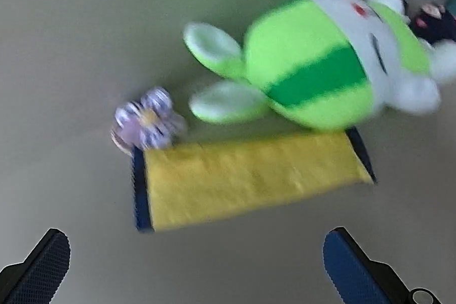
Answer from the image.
### To shift a digital zoom from framing the small purple flower trinket at pixel (148, 124) to framing the yellow wrapper at pixel (251, 179), which horizontal direction must the view pan in the image, left or right?
Right

### Suppose the small purple flower trinket at pixel (148, 124) and a cup placed at the exact middle of the image trade positions. Which way does the small purple flower trinket at pixel (148, 124) travel, right or left?
Right

